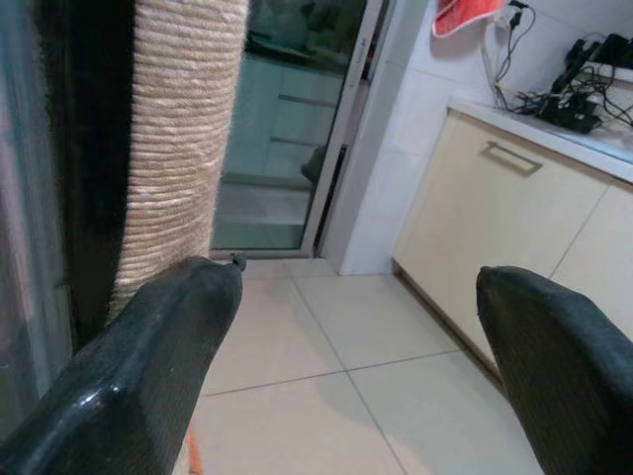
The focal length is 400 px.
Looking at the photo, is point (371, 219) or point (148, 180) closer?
point (148, 180)

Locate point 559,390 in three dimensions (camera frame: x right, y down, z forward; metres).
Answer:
(0.042, 0.027, 0.070)

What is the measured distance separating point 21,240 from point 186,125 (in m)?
0.041

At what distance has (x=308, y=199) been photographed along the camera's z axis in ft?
4.770

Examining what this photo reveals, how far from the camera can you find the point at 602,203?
1.001 m

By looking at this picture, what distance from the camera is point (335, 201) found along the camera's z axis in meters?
1.478

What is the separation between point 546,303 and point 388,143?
50.55 inches

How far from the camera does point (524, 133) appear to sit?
113.4 centimetres

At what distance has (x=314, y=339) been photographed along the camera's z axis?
1.206 m

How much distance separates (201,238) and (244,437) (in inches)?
37.66

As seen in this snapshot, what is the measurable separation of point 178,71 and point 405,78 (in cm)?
126.7

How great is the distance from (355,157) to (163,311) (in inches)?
53.70

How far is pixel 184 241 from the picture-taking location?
9.2 cm

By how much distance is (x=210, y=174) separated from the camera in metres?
0.094

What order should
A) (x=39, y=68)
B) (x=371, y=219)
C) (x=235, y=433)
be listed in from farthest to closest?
(x=371, y=219) > (x=235, y=433) > (x=39, y=68)

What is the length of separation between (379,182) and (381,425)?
29.31 inches

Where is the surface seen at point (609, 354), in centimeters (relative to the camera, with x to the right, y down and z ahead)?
(4.4, 1.8, 6.1)

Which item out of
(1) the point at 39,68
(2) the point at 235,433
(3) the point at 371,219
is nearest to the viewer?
(1) the point at 39,68

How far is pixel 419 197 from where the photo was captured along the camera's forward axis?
144.2 cm

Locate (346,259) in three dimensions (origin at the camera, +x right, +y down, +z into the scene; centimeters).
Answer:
(10.0, 8.2, 147.2)

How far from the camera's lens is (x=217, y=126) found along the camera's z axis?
0.090 meters

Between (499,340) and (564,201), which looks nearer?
(499,340)

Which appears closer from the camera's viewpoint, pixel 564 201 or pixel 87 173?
pixel 87 173
